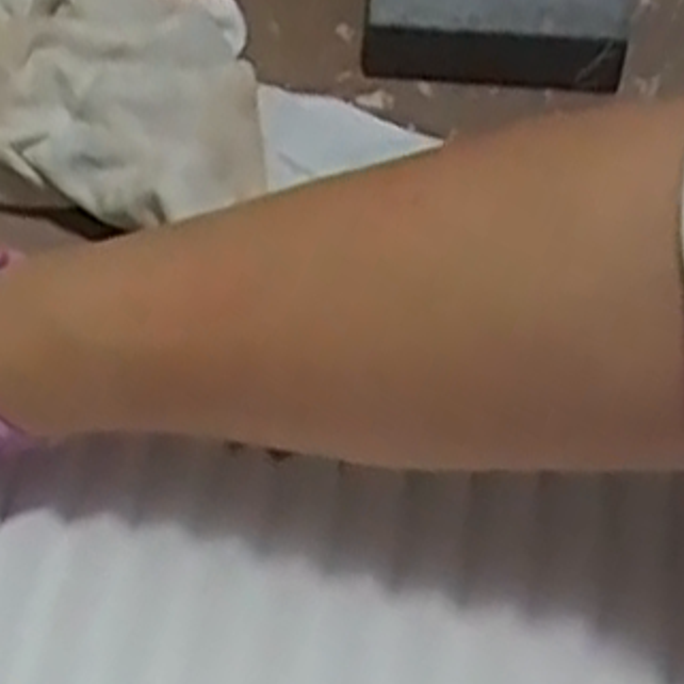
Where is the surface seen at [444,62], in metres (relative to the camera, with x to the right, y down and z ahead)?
(0.040, -0.107, 0.537)

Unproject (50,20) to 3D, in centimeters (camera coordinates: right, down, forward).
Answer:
(-10.2, -11.0, 48.1)

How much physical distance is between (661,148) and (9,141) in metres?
0.272

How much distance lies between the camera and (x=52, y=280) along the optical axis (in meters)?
0.321

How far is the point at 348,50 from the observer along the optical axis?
55.5 cm

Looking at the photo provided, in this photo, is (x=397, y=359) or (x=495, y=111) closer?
(x=397, y=359)

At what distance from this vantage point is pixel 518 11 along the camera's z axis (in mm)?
536

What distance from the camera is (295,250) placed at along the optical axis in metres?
0.300

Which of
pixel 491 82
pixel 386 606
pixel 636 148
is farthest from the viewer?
pixel 491 82

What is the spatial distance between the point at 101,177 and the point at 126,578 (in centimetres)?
16.7

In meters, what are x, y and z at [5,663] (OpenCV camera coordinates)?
(-0.086, 0.082, 0.332)

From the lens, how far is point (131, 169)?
463 mm

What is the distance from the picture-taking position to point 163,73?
1.543ft

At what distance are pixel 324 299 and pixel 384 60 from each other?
10.62 inches

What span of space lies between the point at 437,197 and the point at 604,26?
0.257 meters

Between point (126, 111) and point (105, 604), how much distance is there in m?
0.189

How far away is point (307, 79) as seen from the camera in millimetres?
560

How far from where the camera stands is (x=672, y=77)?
571 millimetres

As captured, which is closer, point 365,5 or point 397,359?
point 397,359

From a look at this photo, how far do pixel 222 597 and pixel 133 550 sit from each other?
30 millimetres

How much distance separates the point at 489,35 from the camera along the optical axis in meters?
0.527

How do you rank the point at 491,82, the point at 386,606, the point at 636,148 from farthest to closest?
the point at 491,82 → the point at 386,606 → the point at 636,148
